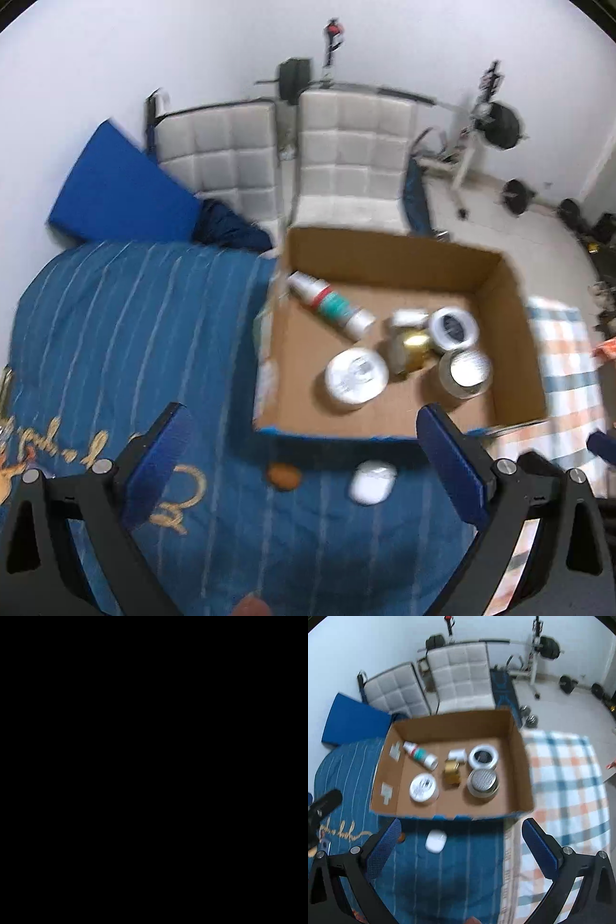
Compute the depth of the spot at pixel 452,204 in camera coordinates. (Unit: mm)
1721 millimetres.
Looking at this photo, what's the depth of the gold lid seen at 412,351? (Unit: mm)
328 millimetres.
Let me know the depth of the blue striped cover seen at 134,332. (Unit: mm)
370 millimetres.
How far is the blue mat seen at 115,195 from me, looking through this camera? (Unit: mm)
526 millimetres.
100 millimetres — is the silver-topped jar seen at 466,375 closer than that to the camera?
No.
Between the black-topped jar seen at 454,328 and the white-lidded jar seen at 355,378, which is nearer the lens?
The white-lidded jar.
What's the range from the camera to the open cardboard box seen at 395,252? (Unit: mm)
378 millimetres.
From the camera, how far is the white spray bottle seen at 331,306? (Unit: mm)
382 millimetres.
